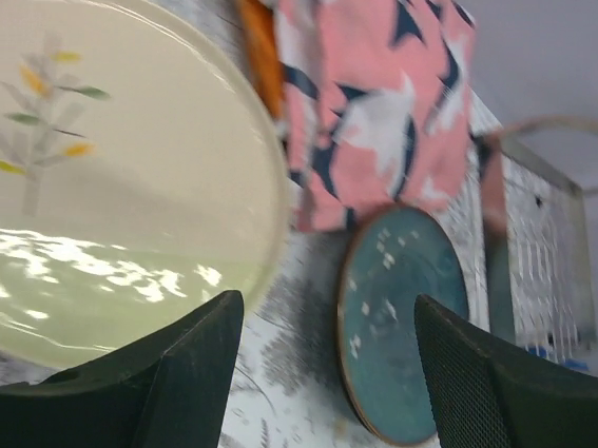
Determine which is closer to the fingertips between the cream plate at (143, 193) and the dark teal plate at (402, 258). The cream plate.
